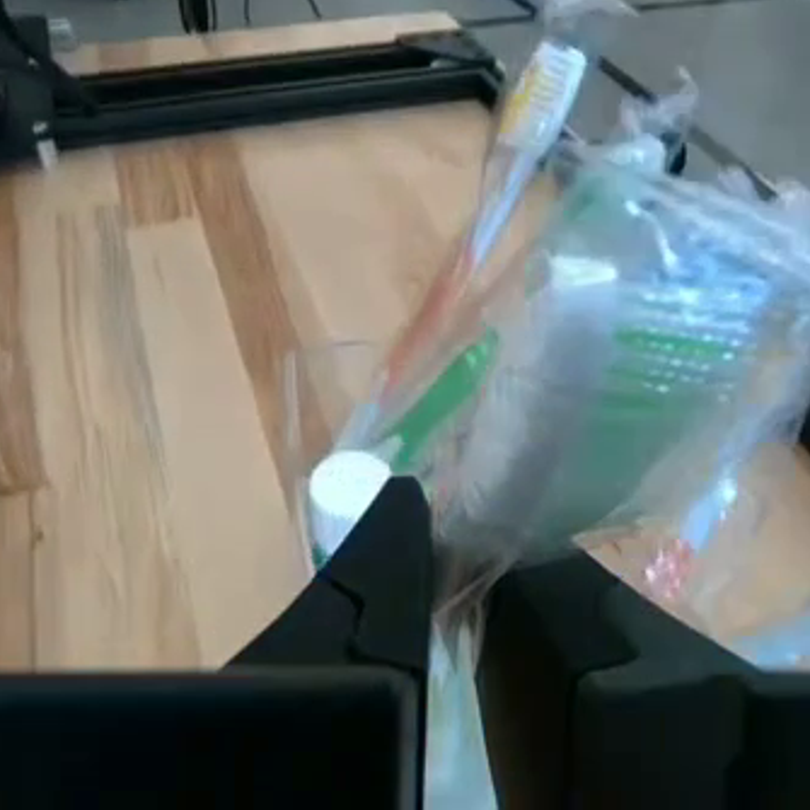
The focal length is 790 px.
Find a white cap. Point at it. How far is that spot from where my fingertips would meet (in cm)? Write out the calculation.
Where the fingertips would meet: pixel (446, 510), depth ≈ 10.9 cm
White cap: pixel (351, 475), depth ≈ 20.9 cm
Ahead = object depth − fingertip depth = 20.9 − 10.9 = 10.0 cm
Right of the fingertips ≈ -1.5 cm
Down from the fingertips ≈ 0.7 cm
Total distance = √(ahead² + right² + down²) = √(10.0² + (-1.5)² + 0.7²) = 10.1 cm
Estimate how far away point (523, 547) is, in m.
0.08
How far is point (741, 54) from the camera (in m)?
2.90
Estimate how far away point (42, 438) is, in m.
0.34
